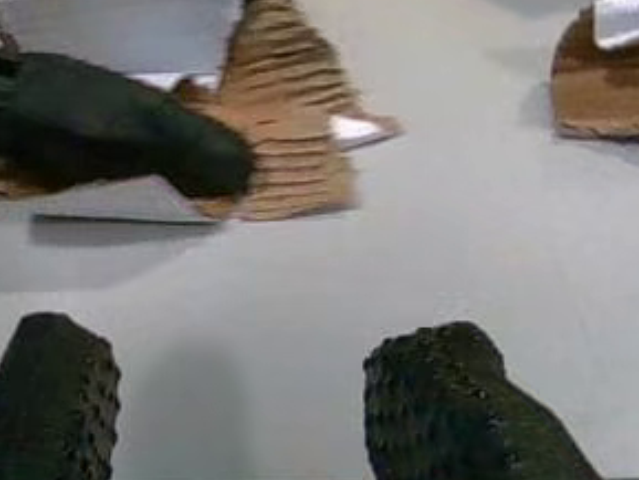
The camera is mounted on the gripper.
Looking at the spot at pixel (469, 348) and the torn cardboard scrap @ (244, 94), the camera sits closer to the spot at pixel (469, 348).
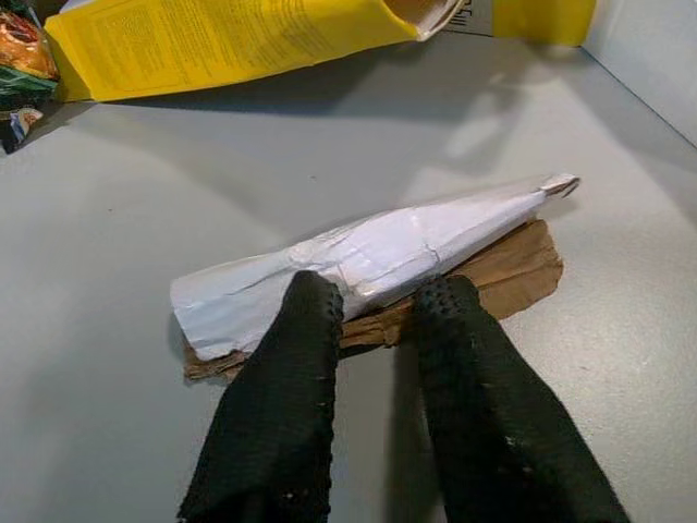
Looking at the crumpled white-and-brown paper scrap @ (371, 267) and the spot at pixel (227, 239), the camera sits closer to the crumpled white-and-brown paper scrap @ (371, 267).
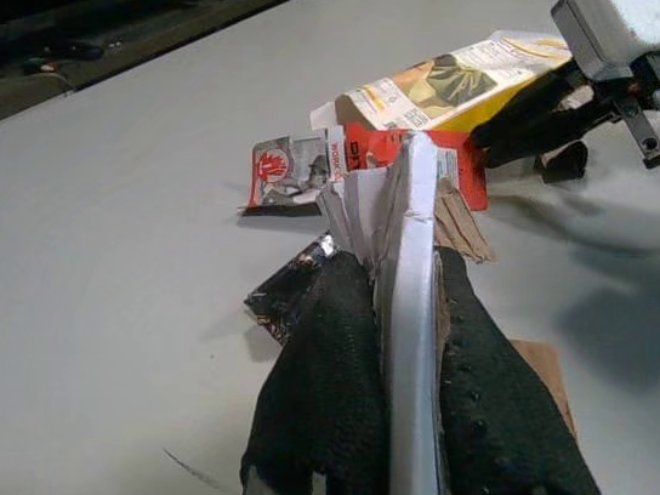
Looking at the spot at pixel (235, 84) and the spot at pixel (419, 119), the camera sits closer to the spot at pixel (419, 119).
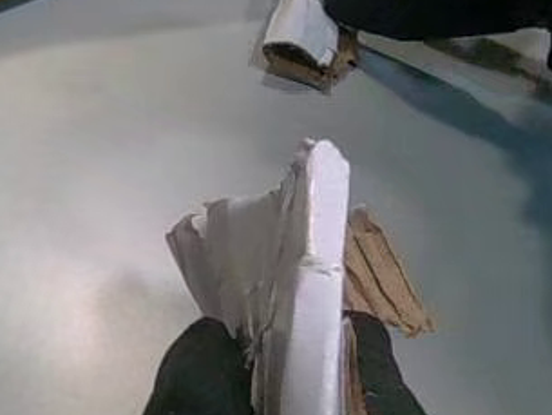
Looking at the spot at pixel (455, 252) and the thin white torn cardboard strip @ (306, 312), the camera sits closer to the thin white torn cardboard strip @ (306, 312).
